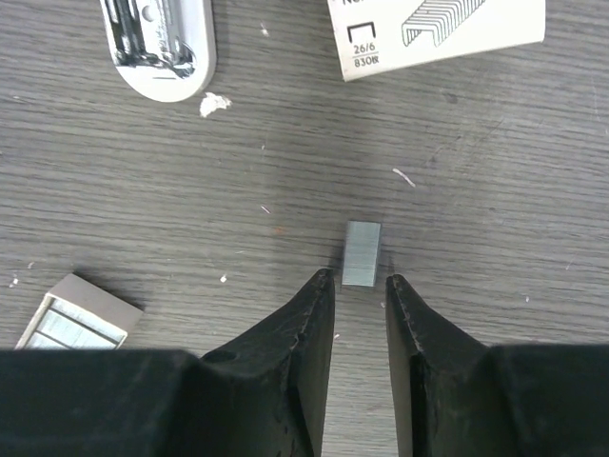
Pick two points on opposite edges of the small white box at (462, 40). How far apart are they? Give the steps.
Actual size ≈ 5.3 cm
Edges: (336, 40), (541, 40)
Size in pixels = 541 - 336 = 205 px
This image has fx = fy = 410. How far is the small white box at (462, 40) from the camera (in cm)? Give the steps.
Depth = focal length · actual size / size in pixels = 410 · 5.3 / 205 = 10.6 cm
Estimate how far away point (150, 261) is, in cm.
14.9
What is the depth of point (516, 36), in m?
0.106
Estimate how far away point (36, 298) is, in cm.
15.4
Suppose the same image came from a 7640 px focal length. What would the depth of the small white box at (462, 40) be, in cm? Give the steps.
Depth = focal length · actual size / size in pixels = 7640 · 5.3 / 205 = 197.5 cm
